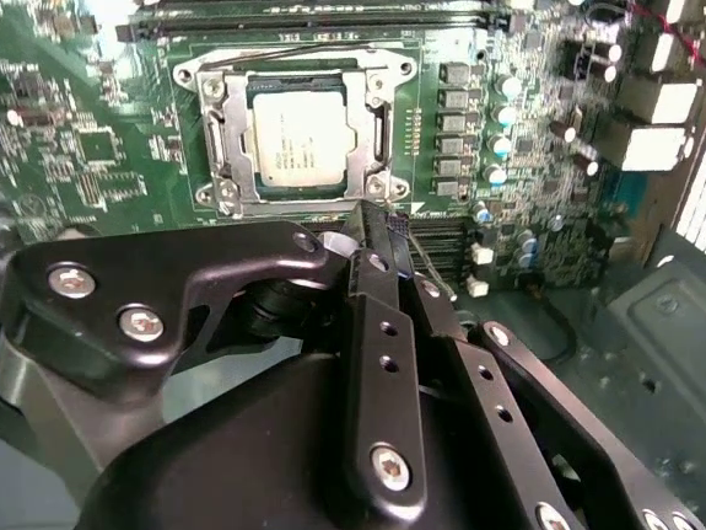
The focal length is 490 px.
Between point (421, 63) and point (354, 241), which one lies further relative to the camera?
point (421, 63)

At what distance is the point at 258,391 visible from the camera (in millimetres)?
76

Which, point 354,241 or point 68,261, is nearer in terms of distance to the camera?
point 68,261

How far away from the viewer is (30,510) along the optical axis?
0.551 ft

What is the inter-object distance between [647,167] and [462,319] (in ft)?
0.35

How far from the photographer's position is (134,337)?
0.07 m

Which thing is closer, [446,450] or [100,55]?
[446,450]

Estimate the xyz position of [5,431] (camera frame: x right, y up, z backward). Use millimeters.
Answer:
(-56, -27, -77)

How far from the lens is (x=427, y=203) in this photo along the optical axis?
243 millimetres

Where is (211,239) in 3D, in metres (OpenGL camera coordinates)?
(-0.028, 0.005, -0.096)

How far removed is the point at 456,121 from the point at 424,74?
2.4cm

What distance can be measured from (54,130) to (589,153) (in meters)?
0.25

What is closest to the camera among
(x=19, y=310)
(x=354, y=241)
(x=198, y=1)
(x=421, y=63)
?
(x=19, y=310)

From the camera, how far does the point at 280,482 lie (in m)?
0.06

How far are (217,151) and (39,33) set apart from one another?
0.08 meters

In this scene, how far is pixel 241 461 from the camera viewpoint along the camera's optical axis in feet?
0.21

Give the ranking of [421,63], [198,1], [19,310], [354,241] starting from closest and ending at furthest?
[19,310] < [354,241] < [198,1] < [421,63]

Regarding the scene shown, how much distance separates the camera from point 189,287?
8.3 centimetres

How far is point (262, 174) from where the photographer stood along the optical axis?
220mm

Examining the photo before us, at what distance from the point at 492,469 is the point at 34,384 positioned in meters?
0.07

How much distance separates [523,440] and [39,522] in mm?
172

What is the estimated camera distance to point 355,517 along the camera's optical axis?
0.197 feet

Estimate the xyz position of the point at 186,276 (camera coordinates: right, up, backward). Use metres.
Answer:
(-0.029, -0.002, -0.083)
